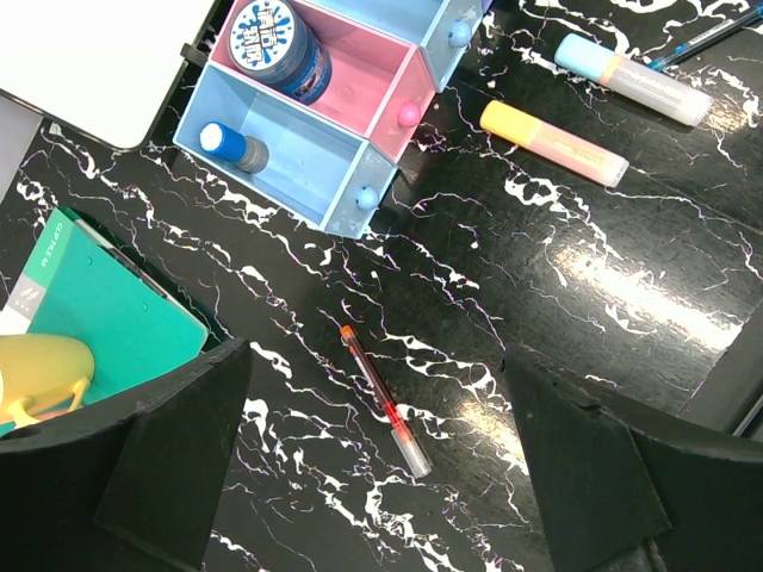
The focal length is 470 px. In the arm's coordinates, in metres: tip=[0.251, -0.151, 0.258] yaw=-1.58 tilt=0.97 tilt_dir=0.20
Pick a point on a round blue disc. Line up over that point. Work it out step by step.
Round blue disc: pixel (278, 47)
Spot straight below the gripper: (465, 335)
Error right in the picture ≈ -0.137 m
Error up in the picture ≈ 0.225 m
Picture right, in the arm's axes = (cos(yaw), sin(yaw)) = (cos(-1.58), sin(-1.58)) = (-0.009, -1.000)
Picture up, in the arm's axes = (-sin(yaw), cos(yaw)) = (1.000, -0.009)
Move = error right · picture right + error up · picture up = -0.137 · (-0.009, -1.000) + 0.225 · (1.000, -0.009) = (0.226, 0.135) m
New position = tip + move = (0.251, -0.151) + (0.226, 0.135) = (0.477, -0.016) m
Length of the move = √(0.226² + 0.135²) = 0.263 m
Lined up before moving (within 0.02 m)? 0.263 ≥ 0.02, so no
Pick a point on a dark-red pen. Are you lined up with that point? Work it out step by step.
Dark-red pen: pixel (382, 399)
Spot straight below the gripper: (465, 335)
Error right in the picture ≈ -0.069 m
Error up in the picture ≈ -0.056 m
Picture right, in the arm's axes = (cos(yaw), sin(yaw)) = (cos(-1.58), sin(-1.58)) = (-0.009, -1.000)
Picture up, in the arm's axes = (-sin(yaw), cos(yaw)) = (1.000, -0.009)
Move = error right · picture right + error up · picture up = -0.069 · (-0.009, -1.000) + (-0.056) · (1.000, -0.009) = (-0.055, 0.070) m
New position = tip + move = (0.251, -0.151) + (-0.055, 0.070) = (0.196, -0.081) m
Length of the move = √((-0.055)² + 0.070²) = 0.089 m
Lined up (within 0.02 m)? 0.089 ≥ 0.02, so no
